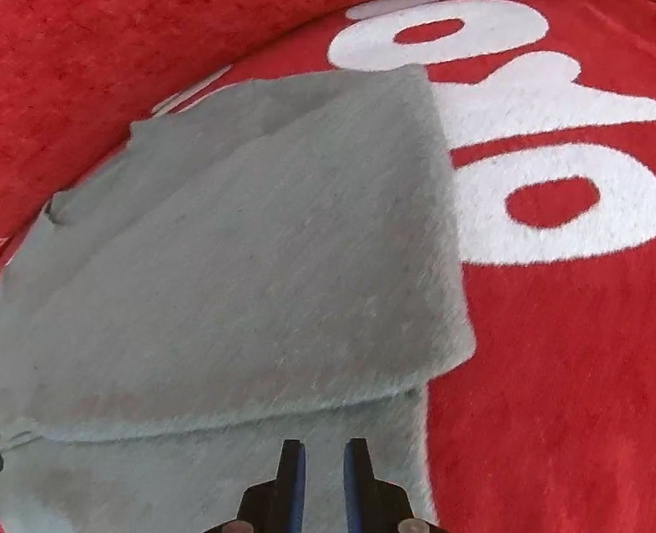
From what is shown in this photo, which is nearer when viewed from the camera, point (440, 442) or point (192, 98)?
point (440, 442)

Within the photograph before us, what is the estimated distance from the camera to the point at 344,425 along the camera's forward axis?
0.147 meters

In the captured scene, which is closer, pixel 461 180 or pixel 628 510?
pixel 628 510

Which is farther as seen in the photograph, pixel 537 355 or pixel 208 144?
pixel 208 144

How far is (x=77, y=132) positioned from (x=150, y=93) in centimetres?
6.2

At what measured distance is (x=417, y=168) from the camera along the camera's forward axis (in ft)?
0.547

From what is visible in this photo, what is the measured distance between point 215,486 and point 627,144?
0.258 metres

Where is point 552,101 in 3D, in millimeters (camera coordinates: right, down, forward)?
(112, -91, 172)

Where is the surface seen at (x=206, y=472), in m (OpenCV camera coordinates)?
(-0.058, 0.094, 0.164)

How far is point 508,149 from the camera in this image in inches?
6.74

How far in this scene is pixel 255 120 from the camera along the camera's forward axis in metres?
0.224

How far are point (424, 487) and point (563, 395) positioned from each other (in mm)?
66

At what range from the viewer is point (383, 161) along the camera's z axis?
175mm

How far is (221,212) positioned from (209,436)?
109 mm

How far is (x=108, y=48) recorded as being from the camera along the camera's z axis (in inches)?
7.42

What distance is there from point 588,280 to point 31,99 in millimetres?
321

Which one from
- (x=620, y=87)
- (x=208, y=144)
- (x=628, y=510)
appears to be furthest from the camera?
(x=208, y=144)

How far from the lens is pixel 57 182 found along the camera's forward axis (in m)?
0.284

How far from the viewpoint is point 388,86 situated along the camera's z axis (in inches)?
7.60

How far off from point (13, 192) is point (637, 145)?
42.3 centimetres

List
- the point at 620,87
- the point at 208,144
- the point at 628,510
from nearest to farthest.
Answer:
the point at 628,510 < the point at 620,87 < the point at 208,144

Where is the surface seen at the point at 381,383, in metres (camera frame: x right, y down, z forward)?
(0.019, 0.041, 0.139)

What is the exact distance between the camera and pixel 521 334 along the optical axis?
0.480ft
